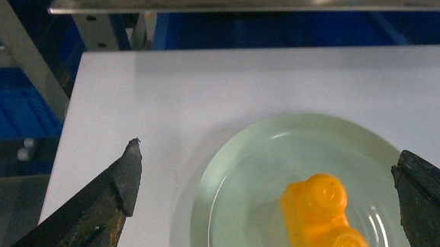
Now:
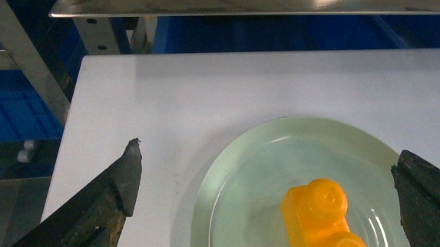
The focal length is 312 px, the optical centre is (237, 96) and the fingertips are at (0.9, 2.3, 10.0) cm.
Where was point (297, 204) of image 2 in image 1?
[296, 200]
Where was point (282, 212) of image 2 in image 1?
[282, 207]
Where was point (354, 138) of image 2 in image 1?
[354, 134]
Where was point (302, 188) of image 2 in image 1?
[302, 183]
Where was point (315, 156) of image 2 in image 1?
[315, 152]
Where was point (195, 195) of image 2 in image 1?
[194, 191]
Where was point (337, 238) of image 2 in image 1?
[336, 233]
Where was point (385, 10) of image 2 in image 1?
[386, 6]
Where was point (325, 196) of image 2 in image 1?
[324, 192]
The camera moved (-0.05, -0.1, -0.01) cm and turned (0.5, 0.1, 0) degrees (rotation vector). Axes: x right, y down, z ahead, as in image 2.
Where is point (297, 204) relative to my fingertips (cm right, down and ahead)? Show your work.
Same point in image 1: (296, 200)
Lens distortion: small
Corrected for the turn = (296, 200) rotated by (-0.5, -0.1, 0) degrees = (296, 203)
Parallax in x = 296 - 297 = -1 px, too small to triangulate
Depth: about 18.8 cm
Right of the camera = (x - centre x) * depth / focal length = (297 - 237) * 18.8 / 312 = 3.6 cm
Down from the camera = (y - centre y) * depth / focal length = (204 - 96) * 18.8 / 312 = 6.5 cm
Offset = (right, down, depth) - fingertips = (3.6, 6.5, 18.8) - (0.9, 2.3, 10.0) = (2.7, 4.2, 8.8) cm
Would closing now pinch that exact spot? no
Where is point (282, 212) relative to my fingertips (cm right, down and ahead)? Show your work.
Same point in image 1: (282, 207)
Lens distortion: small
Corrected for the turn = (282, 207) rotated by (-0.5, -0.1, 0) degrees = (282, 210)
Parallax in y = 210 - 212 = -2 px, too small to triangulate
Depth: about 21.9 cm
Right of the camera = (x - centre x) * depth / focal length = (282 - 237) * 21.9 / 312 = 3.2 cm
Down from the camera = (y - centre y) * depth / focal length = (212 - 96) * 21.9 / 312 = 8.1 cm
Offset = (right, down, depth) - fingertips = (3.2, 8.1, 21.9) - (0.9, 2.3, 10.0) = (2.3, 5.8, 11.9) cm
Would closing now pinch that exact spot? no
